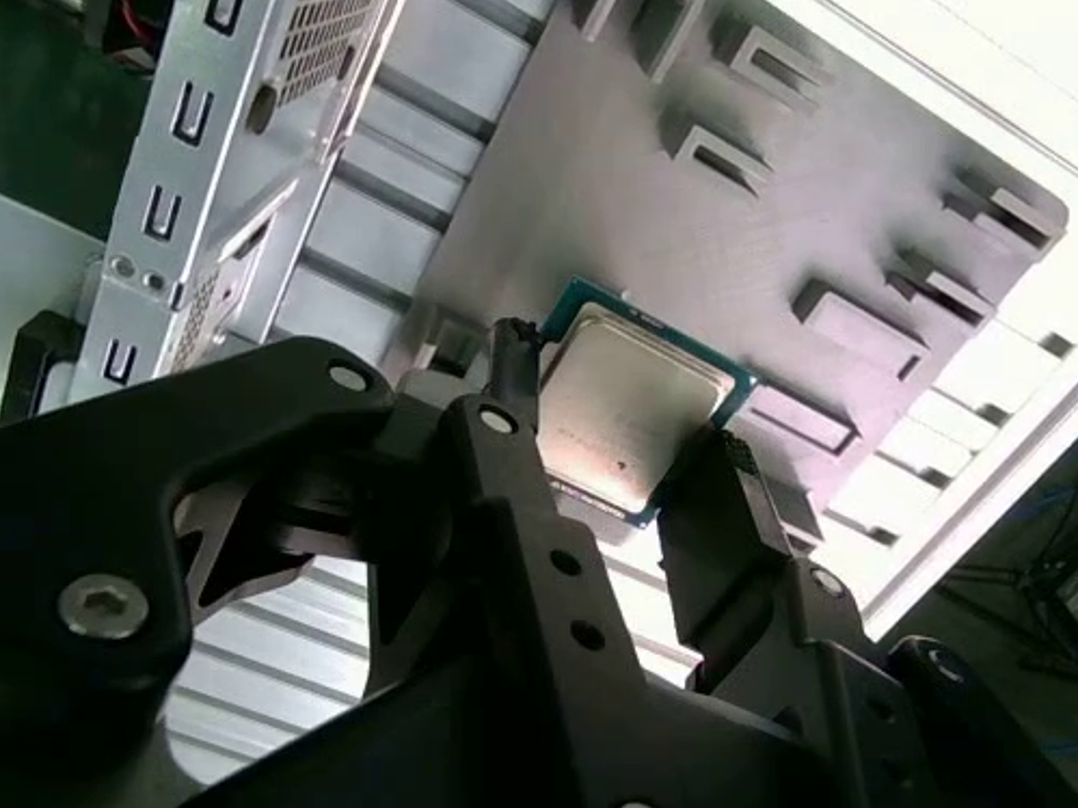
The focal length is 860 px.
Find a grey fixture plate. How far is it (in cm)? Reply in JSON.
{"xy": [843, 184], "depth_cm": 33.4}
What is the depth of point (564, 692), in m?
0.074
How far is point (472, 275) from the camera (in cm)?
35.5
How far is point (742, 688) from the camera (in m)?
0.117
